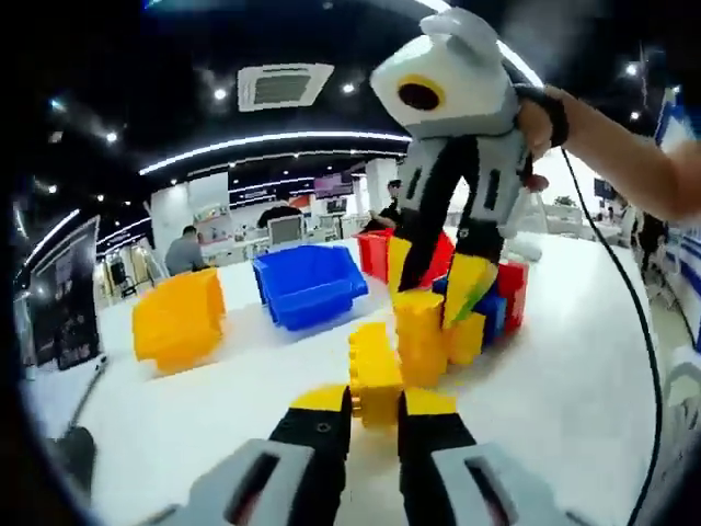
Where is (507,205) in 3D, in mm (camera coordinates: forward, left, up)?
(101, -75, 41)

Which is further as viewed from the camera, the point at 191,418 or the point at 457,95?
the point at 191,418

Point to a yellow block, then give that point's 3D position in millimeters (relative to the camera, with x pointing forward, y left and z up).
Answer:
[375, 376], at (105, -4, -45)

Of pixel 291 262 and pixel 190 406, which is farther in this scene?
pixel 291 262

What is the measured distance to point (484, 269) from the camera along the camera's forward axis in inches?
4.35

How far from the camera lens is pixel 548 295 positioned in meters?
0.24

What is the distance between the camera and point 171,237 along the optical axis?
331.4 centimetres

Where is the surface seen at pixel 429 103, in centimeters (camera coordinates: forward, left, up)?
(9.5, -3.5, 9.9)

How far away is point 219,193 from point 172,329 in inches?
158.31

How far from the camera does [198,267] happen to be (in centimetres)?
215.9

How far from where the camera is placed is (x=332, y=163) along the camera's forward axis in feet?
16.42

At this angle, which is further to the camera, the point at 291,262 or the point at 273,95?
the point at 273,95

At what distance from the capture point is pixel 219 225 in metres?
3.15

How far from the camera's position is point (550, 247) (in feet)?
1.71

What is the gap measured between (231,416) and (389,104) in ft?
0.78

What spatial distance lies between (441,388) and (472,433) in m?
0.04

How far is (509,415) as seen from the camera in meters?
0.10

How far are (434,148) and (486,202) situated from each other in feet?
0.20
